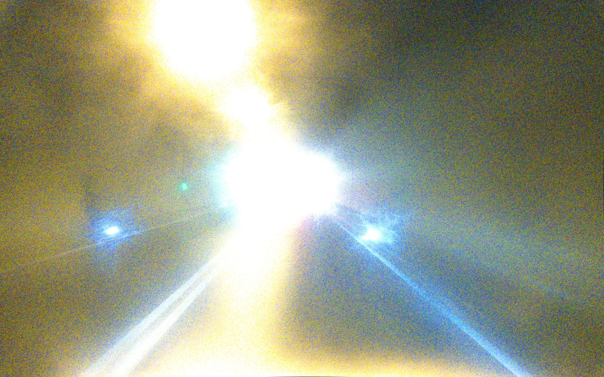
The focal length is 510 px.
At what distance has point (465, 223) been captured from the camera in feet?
35.3

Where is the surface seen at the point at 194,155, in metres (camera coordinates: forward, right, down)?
(33.07, -7.32, -1.89)

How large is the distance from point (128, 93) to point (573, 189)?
15.5 m

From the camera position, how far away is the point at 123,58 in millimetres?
14043

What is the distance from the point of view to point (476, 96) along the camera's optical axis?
9.99 meters

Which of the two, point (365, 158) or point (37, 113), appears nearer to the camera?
point (37, 113)

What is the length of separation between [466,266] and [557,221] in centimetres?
274

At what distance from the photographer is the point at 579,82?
653 cm

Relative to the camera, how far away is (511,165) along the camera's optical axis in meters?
8.77

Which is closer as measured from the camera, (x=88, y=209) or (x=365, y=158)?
(x=88, y=209)

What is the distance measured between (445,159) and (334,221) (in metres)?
13.2

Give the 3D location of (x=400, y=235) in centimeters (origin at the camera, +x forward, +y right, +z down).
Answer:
(1561, 288, 148)

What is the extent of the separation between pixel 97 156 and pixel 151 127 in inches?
206

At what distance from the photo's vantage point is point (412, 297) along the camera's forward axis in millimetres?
7469

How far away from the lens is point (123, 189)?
2004cm

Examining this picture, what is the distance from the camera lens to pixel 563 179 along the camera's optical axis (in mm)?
7015

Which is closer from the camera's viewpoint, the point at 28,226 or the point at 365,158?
the point at 28,226

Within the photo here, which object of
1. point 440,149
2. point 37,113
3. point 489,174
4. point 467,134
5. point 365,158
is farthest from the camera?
point 365,158

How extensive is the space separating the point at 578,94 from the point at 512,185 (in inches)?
92.3

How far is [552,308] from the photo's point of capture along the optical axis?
6.18m

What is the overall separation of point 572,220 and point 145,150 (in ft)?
63.9

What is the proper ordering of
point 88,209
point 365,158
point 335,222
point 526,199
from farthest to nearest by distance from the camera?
point 365,158 → point 335,222 → point 88,209 → point 526,199

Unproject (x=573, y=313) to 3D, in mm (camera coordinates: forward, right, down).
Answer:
(6012, 3150, 1442)
